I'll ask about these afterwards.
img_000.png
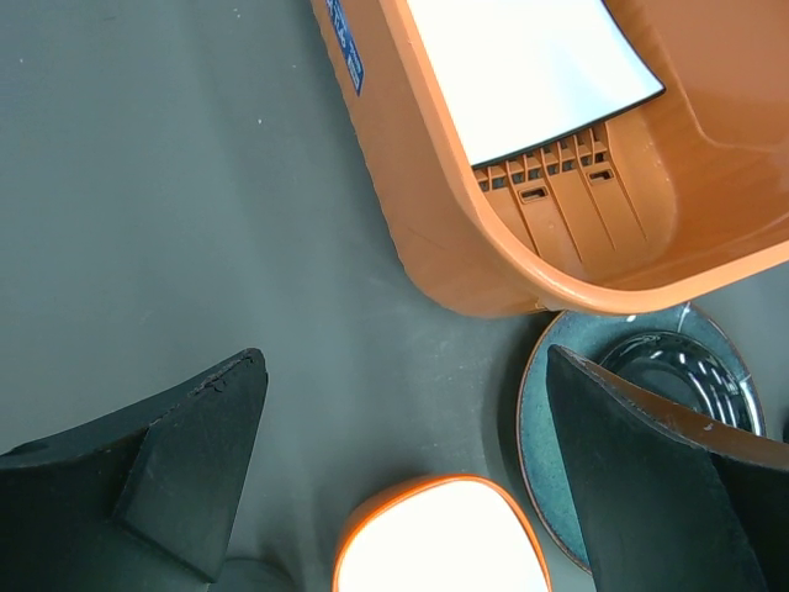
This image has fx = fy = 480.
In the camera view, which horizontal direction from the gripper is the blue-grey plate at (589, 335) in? right
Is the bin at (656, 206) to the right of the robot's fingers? yes
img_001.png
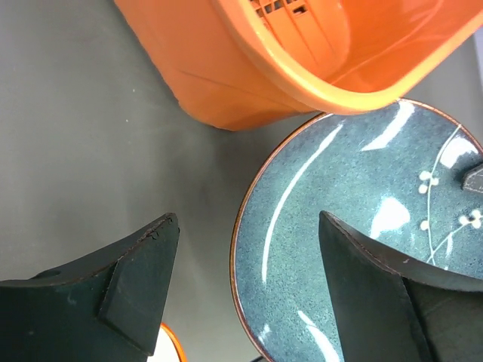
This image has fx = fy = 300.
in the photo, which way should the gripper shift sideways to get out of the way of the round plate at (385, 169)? left
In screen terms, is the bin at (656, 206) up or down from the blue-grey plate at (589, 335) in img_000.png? up
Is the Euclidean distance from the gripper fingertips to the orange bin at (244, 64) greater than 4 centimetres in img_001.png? yes
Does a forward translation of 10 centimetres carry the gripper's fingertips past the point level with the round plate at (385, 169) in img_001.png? yes
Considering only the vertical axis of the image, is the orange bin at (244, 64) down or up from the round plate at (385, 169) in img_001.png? up
